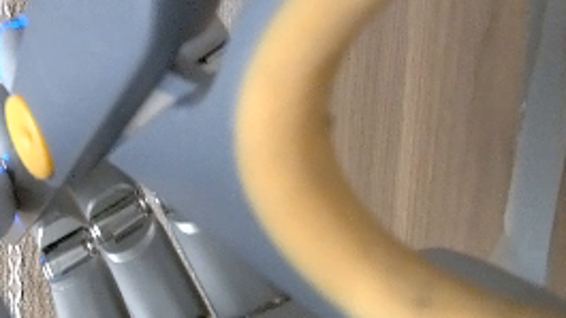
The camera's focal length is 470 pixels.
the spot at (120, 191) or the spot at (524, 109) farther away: the spot at (524, 109)
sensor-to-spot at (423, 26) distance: 12 inches
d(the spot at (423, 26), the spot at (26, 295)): 15 inches
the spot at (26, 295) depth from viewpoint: 16 inches
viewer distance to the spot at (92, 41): 2 inches
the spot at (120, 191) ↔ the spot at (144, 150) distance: 2 inches
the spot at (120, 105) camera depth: 2 inches
